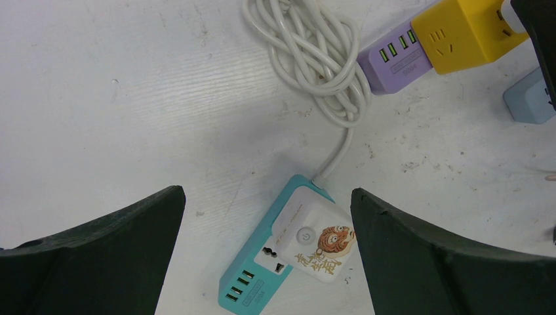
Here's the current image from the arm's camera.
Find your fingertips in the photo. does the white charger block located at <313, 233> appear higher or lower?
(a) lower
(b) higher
(a) lower
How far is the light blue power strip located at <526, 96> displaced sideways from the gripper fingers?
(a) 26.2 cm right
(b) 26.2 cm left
(a) 26.2 cm right
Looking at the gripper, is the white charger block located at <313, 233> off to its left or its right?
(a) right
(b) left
(a) right
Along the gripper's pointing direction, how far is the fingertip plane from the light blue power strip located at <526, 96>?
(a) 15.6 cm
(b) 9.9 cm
(a) 15.6 cm
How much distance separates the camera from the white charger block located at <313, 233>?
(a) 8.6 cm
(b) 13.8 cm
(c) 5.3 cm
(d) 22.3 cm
(d) 22.3 cm
